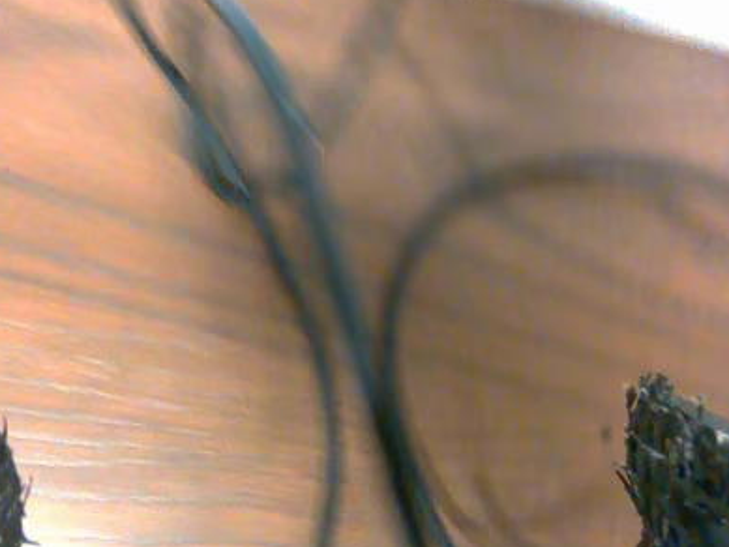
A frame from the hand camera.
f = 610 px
Question: How much is the distance from the spot at pixel [328, 59] to the spot at pixel [580, 295]?
Options: 9.2 inches | 4.9 inches
Answer: 4.9 inches

Question: how far away is the spot at pixel [252, 493] from the spot at pixel [684, 208]
Options: 4.5 inches | 7.4 inches
Answer: 7.4 inches

Question: What depth does the camera see the spot at pixel [501, 178] at?
Options: 18.2 inches | 8.9 inches | 37.2 inches | 4.3 inches
Answer: 8.9 inches

Question: Which is closest to the camera between the spot at pixel [252, 493] and the spot at pixel [580, 295]?
Options: the spot at pixel [580, 295] | the spot at pixel [252, 493]
Answer: the spot at pixel [252, 493]

Question: how far is it the spot at pixel [624, 244] to the spot at pixel [656, 521]
Options: 6.0 inches | 11.0 inches
Answer: 6.0 inches

Question: The spot at pixel [624, 244] is it farther from camera than the spot at pixel [656, 521]?
Options: No | Yes
Answer: Yes

